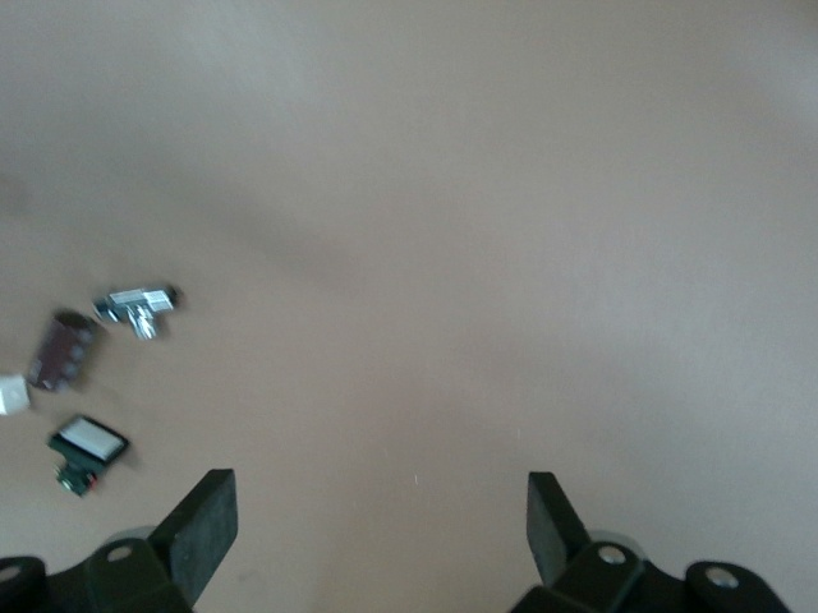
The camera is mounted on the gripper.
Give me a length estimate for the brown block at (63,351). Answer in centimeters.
Around 6.6 centimeters
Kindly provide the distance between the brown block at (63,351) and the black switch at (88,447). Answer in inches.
Around 3.2 inches
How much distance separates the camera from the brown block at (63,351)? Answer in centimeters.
Around 38.6 centimeters
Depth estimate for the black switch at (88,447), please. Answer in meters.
Around 0.399 meters
